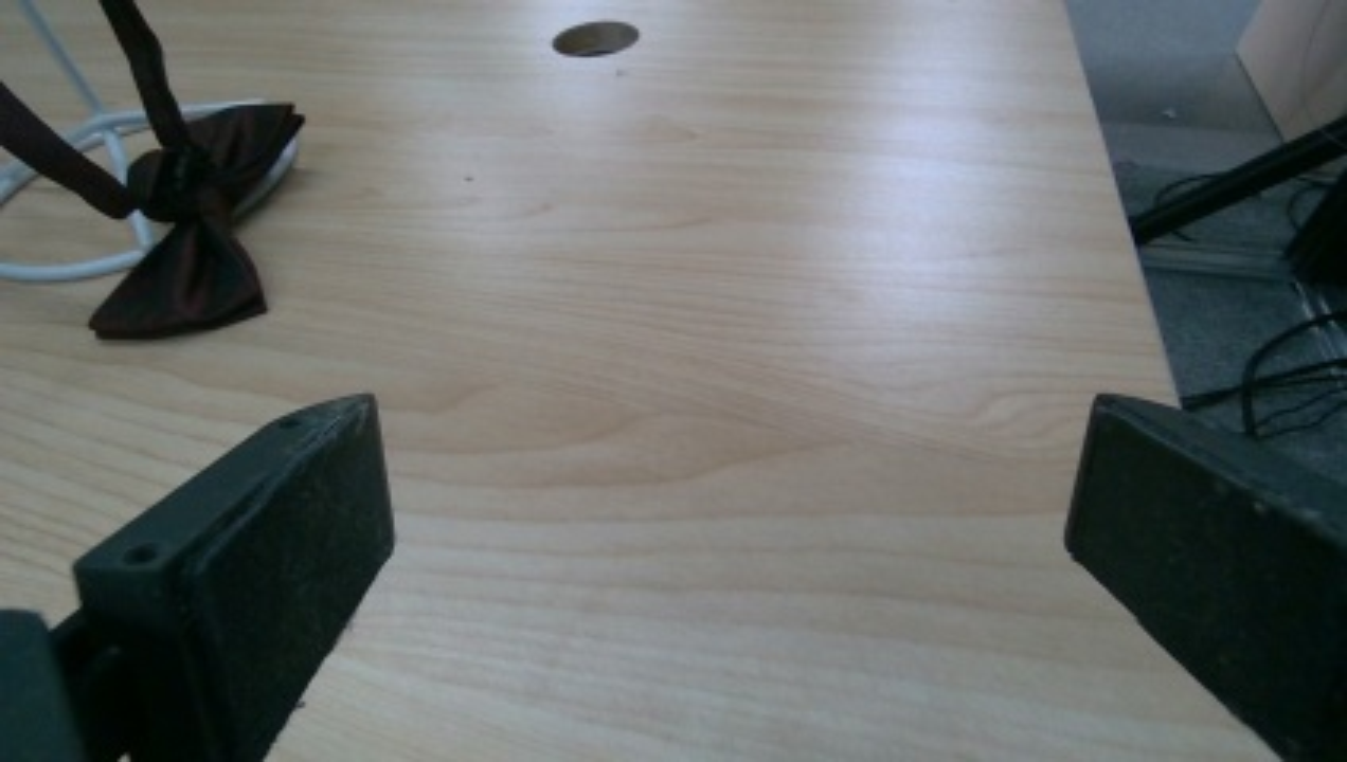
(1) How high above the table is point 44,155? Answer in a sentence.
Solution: Point 44,155 is 2.3 in above the table.
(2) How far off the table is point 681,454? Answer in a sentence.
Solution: Measured up from the table, point 681,454 is at 0.0 in.
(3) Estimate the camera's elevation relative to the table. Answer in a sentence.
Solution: The camera is 6.2 in above the table.
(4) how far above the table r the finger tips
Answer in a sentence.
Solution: To bring its tips level with the table, the hand must descend 2.7 in.
